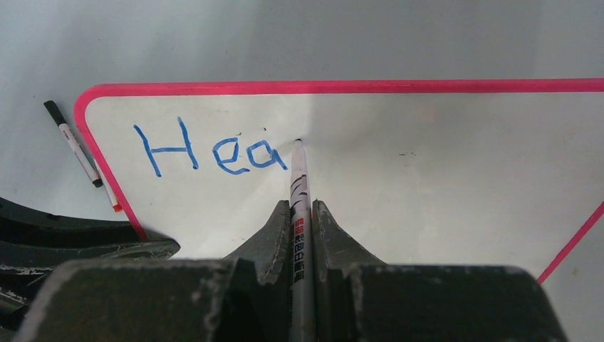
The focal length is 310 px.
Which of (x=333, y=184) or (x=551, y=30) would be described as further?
(x=551, y=30)

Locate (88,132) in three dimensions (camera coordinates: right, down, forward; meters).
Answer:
(-0.132, -0.025, 0.186)

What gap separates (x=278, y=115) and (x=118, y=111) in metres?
0.094

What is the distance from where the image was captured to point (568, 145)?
18.4cm

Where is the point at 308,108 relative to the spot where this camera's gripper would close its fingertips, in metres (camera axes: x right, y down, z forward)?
(0.003, -0.053, 0.025)

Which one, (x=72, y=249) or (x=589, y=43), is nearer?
(x=72, y=249)

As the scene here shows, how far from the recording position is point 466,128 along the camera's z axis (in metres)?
0.179

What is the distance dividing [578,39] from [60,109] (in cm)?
70.1

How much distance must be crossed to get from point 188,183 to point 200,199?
1.6 cm

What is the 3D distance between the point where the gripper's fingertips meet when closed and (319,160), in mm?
55

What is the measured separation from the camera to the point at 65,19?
44.2 cm

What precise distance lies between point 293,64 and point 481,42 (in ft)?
0.829

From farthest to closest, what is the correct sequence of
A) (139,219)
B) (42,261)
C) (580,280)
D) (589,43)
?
(589,43), (580,280), (139,219), (42,261)

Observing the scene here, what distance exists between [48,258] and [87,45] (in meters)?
0.370

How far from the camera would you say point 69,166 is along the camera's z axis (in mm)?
401

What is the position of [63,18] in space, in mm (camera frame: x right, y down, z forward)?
(-352, -224, 443)

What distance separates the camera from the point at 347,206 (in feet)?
0.726

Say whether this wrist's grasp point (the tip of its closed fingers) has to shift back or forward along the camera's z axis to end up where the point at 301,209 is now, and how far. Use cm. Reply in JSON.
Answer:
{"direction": "back", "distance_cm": 2.3}

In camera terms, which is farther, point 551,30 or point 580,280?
point 551,30

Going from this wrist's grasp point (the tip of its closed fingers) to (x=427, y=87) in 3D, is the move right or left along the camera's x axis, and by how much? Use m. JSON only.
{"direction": "right", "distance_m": 0.067}

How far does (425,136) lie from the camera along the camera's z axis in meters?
0.183

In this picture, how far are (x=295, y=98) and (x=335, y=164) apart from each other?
52 millimetres

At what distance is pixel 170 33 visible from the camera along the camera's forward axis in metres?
0.428

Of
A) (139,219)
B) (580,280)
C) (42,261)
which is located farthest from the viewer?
(580,280)

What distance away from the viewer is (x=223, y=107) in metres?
0.175

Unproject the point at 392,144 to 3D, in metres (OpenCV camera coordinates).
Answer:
(0.054, -0.017, 0.188)

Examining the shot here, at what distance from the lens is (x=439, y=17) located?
412 mm
